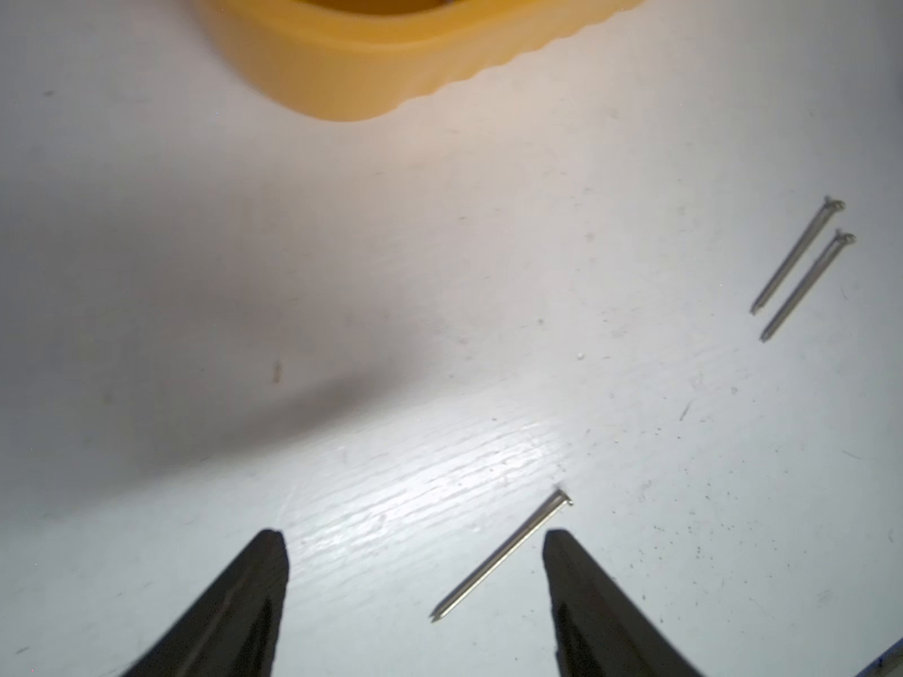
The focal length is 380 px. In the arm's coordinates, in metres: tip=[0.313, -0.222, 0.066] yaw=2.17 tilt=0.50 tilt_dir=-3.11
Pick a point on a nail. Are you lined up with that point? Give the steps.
Nail: pixel (832, 205)
Going straight down, the gripper lands at: (380, 463)
Gap right in the picture ≈ 0.243 m
Gap up in the picture ≈ 0.105 m
Picture right, in the arm's axes = (cos(yaw), sin(yaw)) = (cos(2.17), sin(2.17)) = (-0.564, 0.826)
Picture up, in the arm's axes = (-sin(yaw), cos(yaw)) = (-0.826, -0.564)
Move = gap right × picture right + gap up × picture up = 0.243 × (-0.564, 0.826) + 0.105 × (-0.826, -0.564) = (-0.224, 0.141) m
Goal = tip + move = (0.313, -0.222) + (-0.224, 0.141) = (0.089, -0.081) m
Length of the move = √((-0.224)² + 0.141²) = 0.265 m
Lined up (within 0.02 m)? 0.265 ≥ 0.02, so no
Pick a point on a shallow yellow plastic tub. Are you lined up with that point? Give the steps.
Shallow yellow plastic tub: pixel (430, 43)
Going straight down, the gripper lands at: (380, 463)
Gap right in the picture ≈ -0.001 m
Gap up in the picture ≈ 0.105 m
Picture right, in the arm's axes = (cos(yaw), sin(yaw)) = (cos(2.17), sin(2.17)) = (-0.564, 0.826)
Picture up, in the arm's axes = (-sin(yaw), cos(yaw)) = (-0.826, -0.564)
Move = gap right × picture right + gap up × picture up = -0.001 × (-0.564, 0.826) + 0.105 × (-0.826, -0.564) = (-0.086, -0.060) m
Goal = tip + move = (0.313, -0.222) + (-0.086, -0.060) = (0.227, -0.282) m
Length of the move = √((-0.086)² + (-0.060)²) = 0.105 m
Lined up (within 0.02 m)? 0.105 ≥ 0.02, so no
